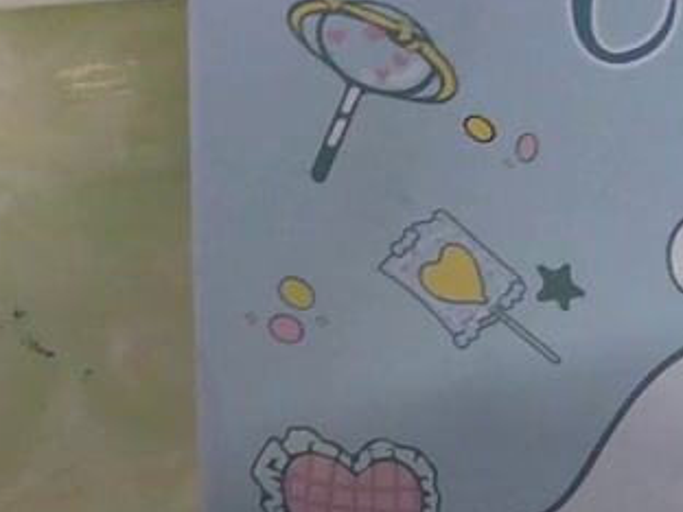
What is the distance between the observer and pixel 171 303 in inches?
6.79

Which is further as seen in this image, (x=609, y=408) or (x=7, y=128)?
(x=7, y=128)

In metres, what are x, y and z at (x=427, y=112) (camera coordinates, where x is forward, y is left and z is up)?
(0.103, -0.010, 0.017)

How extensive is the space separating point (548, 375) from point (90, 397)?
100 millimetres

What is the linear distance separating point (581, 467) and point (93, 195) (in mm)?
120

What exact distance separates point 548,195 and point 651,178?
0.013 metres

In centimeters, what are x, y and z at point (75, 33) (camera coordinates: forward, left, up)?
(19.1, 5.6, 4.8)

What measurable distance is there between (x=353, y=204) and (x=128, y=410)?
0.085 meters

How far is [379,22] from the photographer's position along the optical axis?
4.11 inches

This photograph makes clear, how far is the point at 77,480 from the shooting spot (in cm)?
16.1

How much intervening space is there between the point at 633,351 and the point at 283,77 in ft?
0.170

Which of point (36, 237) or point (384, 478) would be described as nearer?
point (384, 478)

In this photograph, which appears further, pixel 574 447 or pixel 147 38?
pixel 147 38

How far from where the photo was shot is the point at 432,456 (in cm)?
9.2

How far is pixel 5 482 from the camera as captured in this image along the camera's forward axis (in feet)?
0.524

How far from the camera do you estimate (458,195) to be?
10.1 centimetres

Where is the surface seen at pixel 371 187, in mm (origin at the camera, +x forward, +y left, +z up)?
(100, -4, 8)

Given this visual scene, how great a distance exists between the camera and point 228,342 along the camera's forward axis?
95mm

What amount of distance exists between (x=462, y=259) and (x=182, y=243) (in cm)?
9.1

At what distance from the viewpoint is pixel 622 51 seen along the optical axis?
106mm

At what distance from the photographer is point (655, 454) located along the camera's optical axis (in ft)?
0.309
